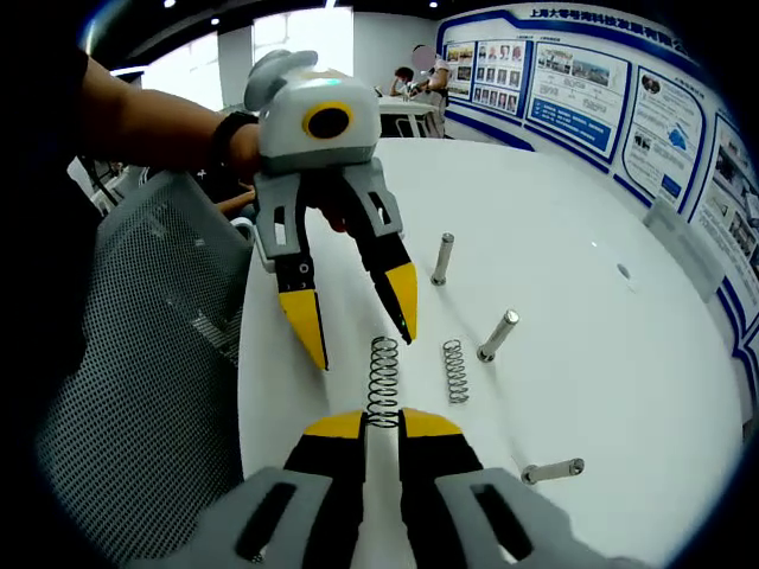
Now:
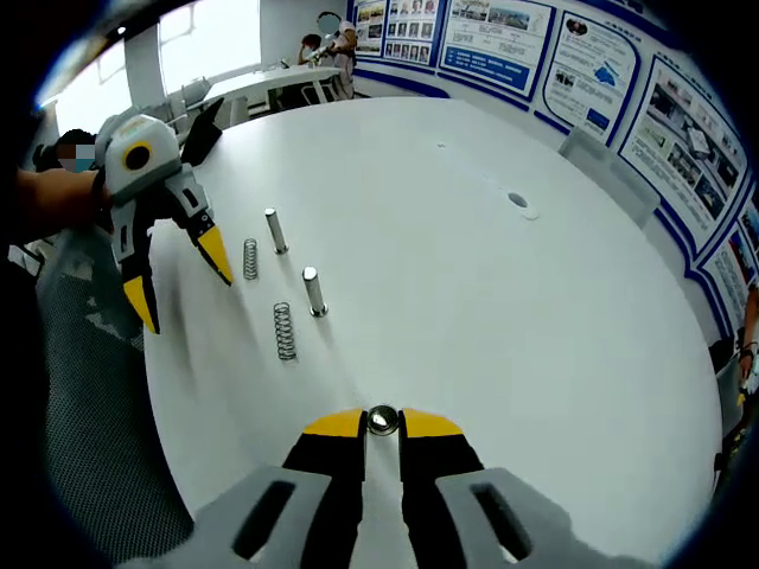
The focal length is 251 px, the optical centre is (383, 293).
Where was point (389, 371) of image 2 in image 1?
[546, 424]
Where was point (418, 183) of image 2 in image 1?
[550, 240]
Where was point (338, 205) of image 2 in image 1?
[487, 248]
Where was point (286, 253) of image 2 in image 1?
[443, 285]
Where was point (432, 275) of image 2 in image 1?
[575, 335]
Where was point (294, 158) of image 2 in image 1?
[428, 187]
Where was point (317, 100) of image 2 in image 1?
[410, 134]
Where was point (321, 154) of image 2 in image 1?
[455, 190]
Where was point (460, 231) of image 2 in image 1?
[590, 296]
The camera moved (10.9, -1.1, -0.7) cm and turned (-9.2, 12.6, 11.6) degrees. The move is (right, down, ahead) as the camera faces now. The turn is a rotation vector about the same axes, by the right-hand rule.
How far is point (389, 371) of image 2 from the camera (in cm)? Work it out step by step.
Match in image 1: (546, 424)
Lens distortion: too large to triangulate
Depth ≈ 20.5 cm
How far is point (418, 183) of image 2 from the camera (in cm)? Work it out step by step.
Match in image 1: (550, 240)
Lens distortion: too large to triangulate
Depth ≈ 36.7 cm
